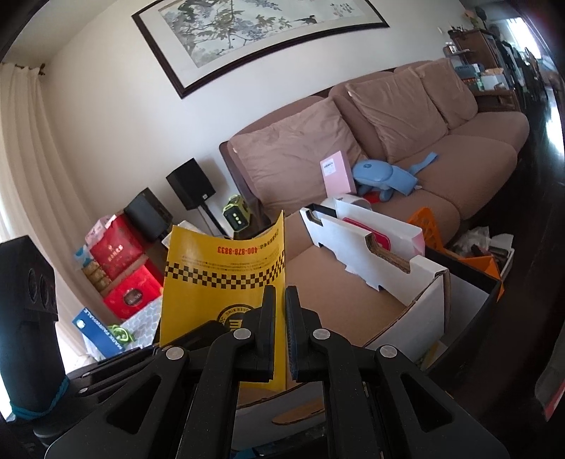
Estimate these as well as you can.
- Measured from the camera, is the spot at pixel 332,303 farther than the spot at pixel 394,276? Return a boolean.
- true
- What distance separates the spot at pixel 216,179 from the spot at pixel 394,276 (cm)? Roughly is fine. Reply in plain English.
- My estimate is 119 centimetres.
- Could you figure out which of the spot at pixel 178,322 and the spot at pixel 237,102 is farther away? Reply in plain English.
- The spot at pixel 237,102 lies farther out.
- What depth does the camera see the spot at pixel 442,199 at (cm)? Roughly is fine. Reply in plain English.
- 57 centimetres.
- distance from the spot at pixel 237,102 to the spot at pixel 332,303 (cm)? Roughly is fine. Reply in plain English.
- About 123 centimetres apart.
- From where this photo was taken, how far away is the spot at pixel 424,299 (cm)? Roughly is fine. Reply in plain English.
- 9 centimetres, roughly.
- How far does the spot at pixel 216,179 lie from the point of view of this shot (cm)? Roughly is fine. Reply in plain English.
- 119 centimetres or so.
